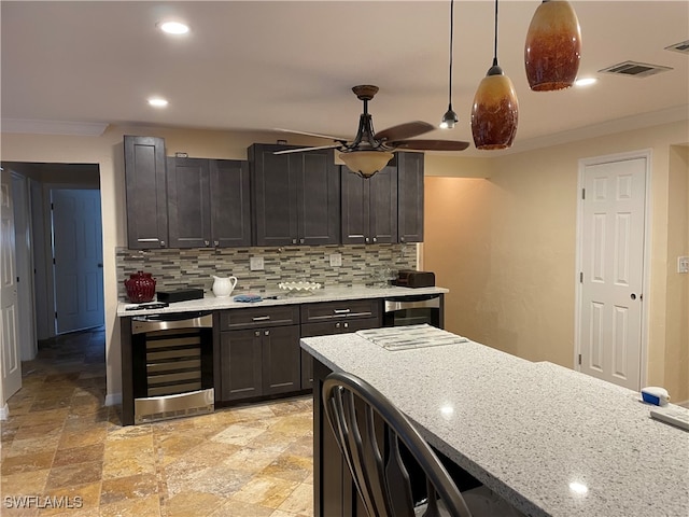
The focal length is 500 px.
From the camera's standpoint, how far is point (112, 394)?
4.25m

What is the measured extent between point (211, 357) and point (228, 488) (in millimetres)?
1310

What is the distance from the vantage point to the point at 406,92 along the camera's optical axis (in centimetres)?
321

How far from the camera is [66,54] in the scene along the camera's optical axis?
2.44m

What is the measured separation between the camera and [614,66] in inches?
107

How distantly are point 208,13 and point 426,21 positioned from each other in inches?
35.2

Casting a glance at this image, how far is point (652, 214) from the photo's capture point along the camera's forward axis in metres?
4.00

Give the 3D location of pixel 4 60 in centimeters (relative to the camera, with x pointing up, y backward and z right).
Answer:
(99, -251, -171)

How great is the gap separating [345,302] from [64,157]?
103 inches

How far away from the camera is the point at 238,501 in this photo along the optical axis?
273 centimetres

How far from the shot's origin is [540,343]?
5.18 m

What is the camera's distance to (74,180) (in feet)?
22.1

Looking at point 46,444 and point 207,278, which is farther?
point 207,278

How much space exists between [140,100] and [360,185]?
83.0 inches

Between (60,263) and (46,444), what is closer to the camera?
(46,444)

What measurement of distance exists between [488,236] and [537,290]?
3.11ft

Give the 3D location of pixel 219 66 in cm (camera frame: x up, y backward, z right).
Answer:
(101, -264, -66)

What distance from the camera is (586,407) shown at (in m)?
1.52

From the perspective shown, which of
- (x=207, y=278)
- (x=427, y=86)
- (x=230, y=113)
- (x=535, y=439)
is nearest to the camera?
(x=535, y=439)

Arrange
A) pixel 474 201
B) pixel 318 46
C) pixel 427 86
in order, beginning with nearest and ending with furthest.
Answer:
pixel 318 46, pixel 427 86, pixel 474 201

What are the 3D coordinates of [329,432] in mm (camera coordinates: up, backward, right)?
(-715, -2055, -60)

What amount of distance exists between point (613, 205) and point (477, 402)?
138 inches

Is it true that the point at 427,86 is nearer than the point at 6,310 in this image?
Yes
